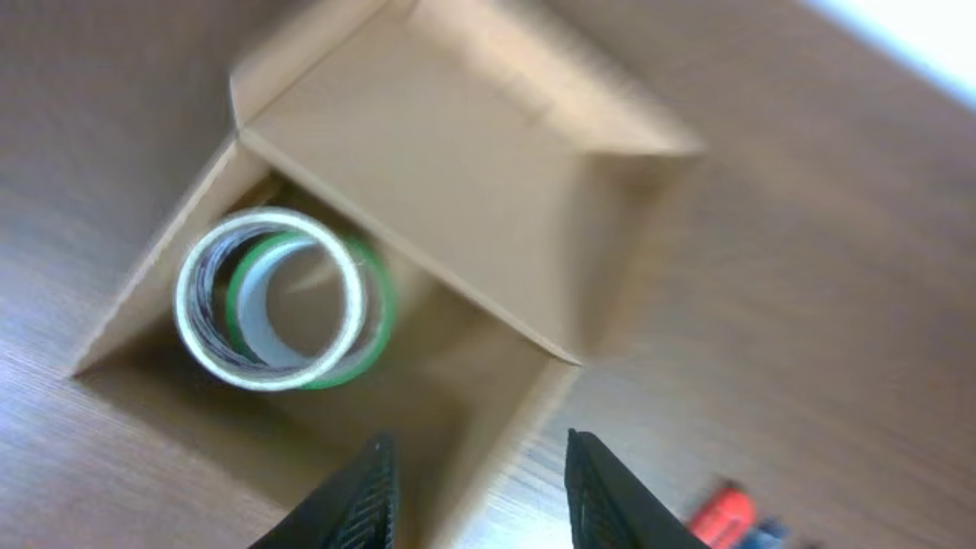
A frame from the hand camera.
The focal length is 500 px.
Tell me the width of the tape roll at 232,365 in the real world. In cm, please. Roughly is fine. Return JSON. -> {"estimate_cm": 9}
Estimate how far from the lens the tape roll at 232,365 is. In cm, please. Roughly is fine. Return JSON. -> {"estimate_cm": 25}
